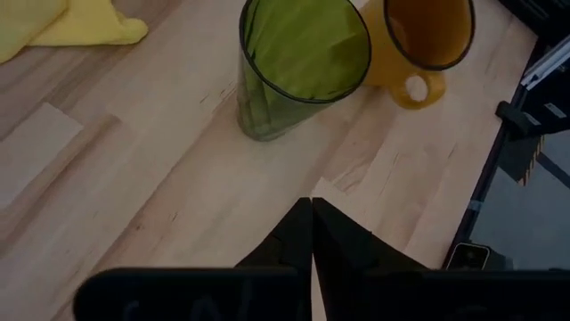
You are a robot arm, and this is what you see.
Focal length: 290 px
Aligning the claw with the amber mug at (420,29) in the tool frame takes 14.6 cm to the right and 8.8 cm up.
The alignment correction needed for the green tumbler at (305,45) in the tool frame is 0.5 cm to the right and 6.6 cm up.
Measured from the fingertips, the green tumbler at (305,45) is 17.7 cm away.
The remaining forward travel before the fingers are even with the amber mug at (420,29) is 27.3 cm.
